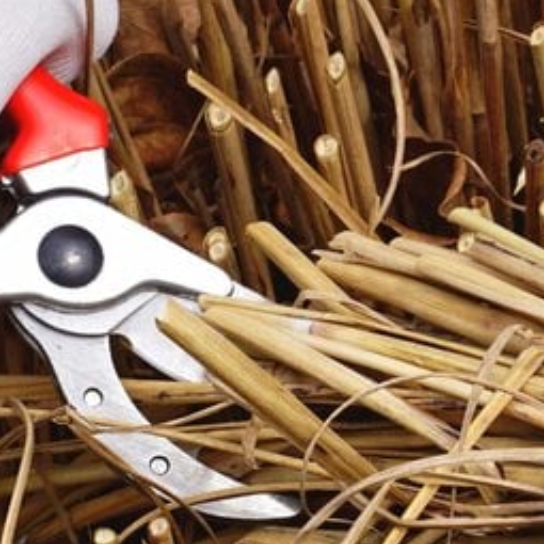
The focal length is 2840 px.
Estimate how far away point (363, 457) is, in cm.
62.1
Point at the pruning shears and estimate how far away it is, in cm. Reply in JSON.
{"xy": [82, 291], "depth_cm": 62.9}
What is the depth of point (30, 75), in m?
0.67
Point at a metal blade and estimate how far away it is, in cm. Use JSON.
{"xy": [137, 444], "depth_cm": 62.6}
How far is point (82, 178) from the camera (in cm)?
64.2
